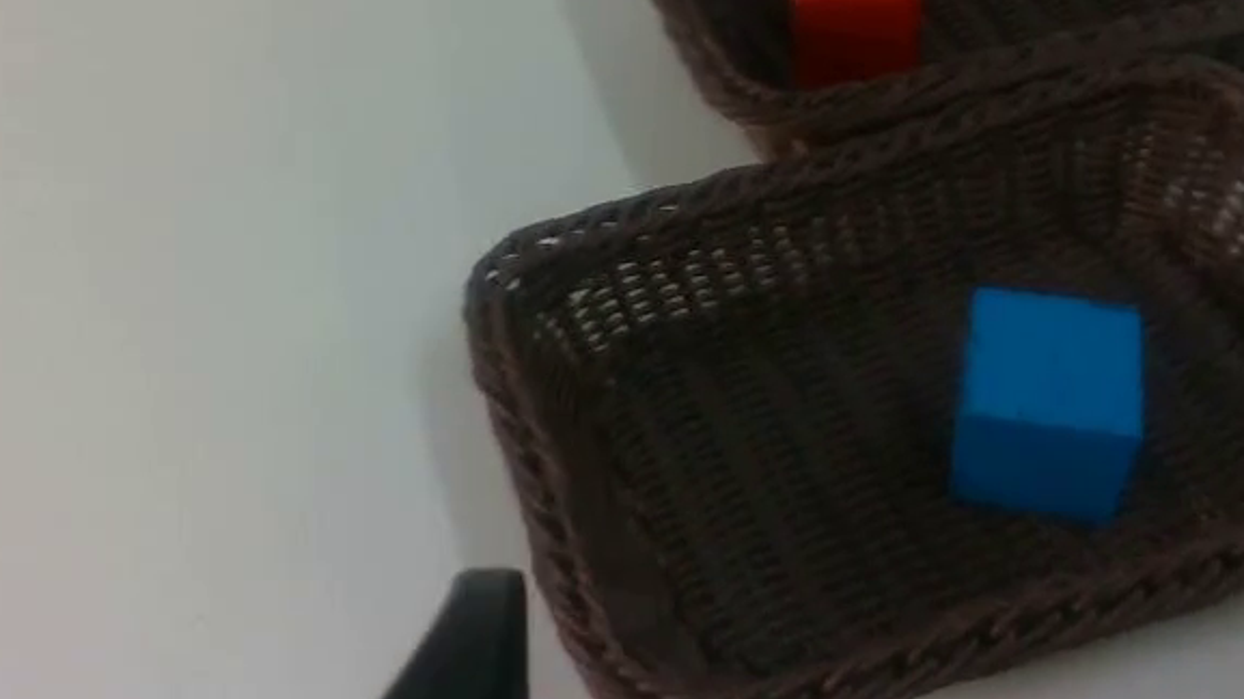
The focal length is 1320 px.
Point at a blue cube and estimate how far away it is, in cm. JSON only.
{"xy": [1051, 421], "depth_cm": 39.2}
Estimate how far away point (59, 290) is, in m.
0.548
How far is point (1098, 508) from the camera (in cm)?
41.8
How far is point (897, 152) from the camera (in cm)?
46.9
